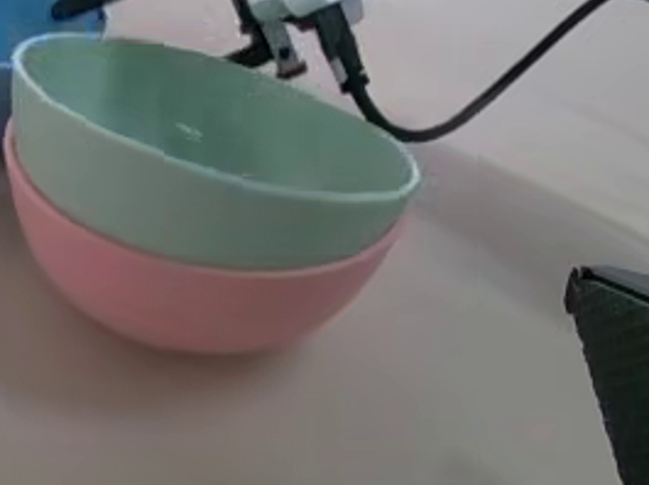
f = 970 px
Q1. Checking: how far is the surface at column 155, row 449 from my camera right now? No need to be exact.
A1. 273 mm

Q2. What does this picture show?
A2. It shows two nested bowls, green over pink, on a pale surface with a black cable and some equipment behind them.

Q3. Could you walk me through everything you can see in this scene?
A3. A green bowl sits tilted inside a pink bowl on a pale, plain surface. Behind them is a white and black device with a black cable curving off to the upper right, and a bit of something blue shows at the upper left. A dark, ridged piece juts in from the right edge.

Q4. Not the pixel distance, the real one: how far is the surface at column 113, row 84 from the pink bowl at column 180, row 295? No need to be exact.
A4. 118 mm

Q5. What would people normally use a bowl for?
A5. Holding or serving food

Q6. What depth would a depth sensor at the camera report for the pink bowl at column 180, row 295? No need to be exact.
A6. 271 mm

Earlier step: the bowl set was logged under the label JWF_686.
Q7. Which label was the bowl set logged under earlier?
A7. JWF_686

